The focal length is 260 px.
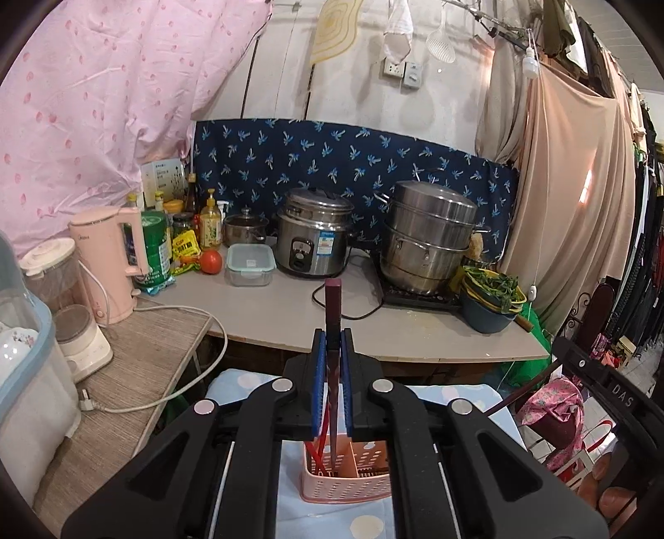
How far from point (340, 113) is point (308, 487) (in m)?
1.166

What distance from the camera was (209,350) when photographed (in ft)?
2.174

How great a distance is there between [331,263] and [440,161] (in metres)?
0.618

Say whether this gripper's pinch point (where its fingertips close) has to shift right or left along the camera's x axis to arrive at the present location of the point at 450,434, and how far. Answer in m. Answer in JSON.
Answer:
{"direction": "right", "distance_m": 0.033}

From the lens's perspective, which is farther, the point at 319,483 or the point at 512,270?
the point at 512,270

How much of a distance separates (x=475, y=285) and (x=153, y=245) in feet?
2.960

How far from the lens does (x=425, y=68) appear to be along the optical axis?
32.50 inches

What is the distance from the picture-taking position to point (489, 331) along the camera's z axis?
684mm

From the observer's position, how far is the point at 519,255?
2.995ft

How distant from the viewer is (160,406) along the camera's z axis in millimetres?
296

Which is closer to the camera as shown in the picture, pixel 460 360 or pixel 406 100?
pixel 460 360

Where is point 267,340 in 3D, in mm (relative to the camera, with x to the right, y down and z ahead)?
(-145, 159, 540)

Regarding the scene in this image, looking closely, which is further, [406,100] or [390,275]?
[406,100]

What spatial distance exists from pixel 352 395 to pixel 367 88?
1.153 m

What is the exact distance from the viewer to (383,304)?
0.766 m

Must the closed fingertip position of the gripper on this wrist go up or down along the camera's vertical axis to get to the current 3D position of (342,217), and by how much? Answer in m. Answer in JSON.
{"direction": "up", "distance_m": 0.194}

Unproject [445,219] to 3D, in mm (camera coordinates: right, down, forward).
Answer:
(307, -136, 640)

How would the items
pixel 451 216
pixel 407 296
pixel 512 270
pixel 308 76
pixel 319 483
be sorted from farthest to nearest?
pixel 512 270
pixel 308 76
pixel 407 296
pixel 451 216
pixel 319 483

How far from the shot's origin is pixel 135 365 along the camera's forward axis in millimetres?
344

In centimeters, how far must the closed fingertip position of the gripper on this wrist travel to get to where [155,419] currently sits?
37.1

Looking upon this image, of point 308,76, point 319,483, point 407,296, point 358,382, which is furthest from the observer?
point 308,76

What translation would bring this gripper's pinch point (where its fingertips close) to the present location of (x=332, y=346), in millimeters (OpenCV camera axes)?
(0, 0, -21)

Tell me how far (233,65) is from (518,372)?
5.670ft

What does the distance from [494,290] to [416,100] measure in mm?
853

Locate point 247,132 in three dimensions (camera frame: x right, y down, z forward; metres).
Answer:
(-0.337, -0.541, 0.867)

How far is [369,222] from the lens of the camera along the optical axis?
1063 millimetres

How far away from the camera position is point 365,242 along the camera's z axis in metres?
1.115
